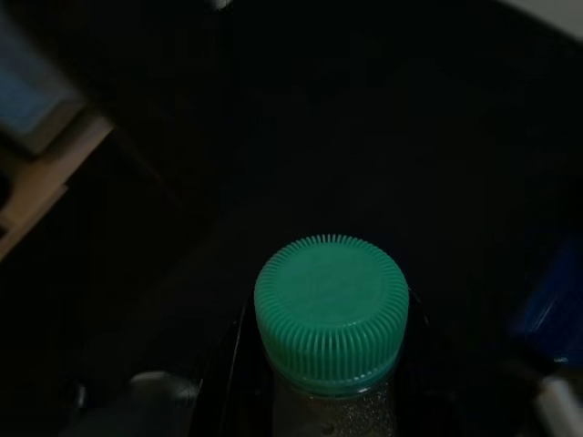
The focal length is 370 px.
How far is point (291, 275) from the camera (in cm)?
7.6
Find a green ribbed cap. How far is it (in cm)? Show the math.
Location: (332, 295)
Opposite edges: (332, 235), (332, 394)
Apparent span = 394 - 235 = 159 px
Physical span ≈ 3.3 cm
Depth = focal length × physical span / apparent span = 370 × 3.3 / 159 = 7.7 cm
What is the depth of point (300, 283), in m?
0.074
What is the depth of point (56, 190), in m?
0.649
